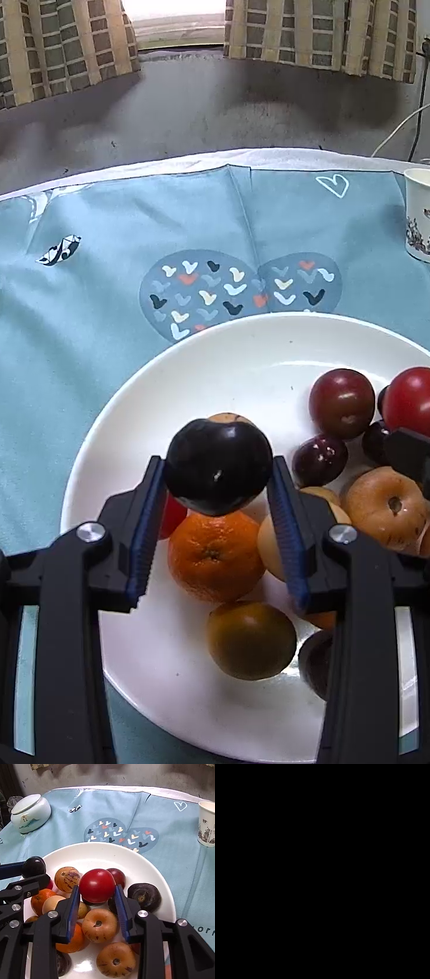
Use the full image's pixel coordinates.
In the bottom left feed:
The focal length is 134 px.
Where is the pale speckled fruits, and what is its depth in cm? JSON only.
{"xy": [100, 925], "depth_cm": 14.4}
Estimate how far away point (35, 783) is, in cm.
114.8
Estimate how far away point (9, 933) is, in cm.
5.0
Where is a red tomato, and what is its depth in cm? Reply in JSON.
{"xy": [97, 885], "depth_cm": 10.8}
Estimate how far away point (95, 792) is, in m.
0.45
